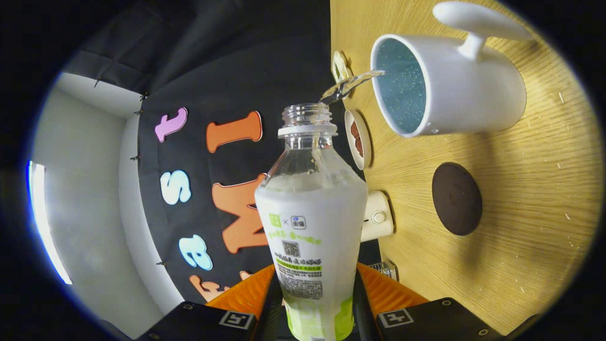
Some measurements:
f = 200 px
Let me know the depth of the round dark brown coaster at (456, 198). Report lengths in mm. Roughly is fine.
157 mm

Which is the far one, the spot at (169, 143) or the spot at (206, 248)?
the spot at (169, 143)

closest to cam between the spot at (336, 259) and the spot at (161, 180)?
the spot at (336, 259)

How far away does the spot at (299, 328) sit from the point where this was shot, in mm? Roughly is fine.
101 mm

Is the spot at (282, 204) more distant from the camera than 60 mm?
yes

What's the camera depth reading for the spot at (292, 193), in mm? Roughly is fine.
84 mm

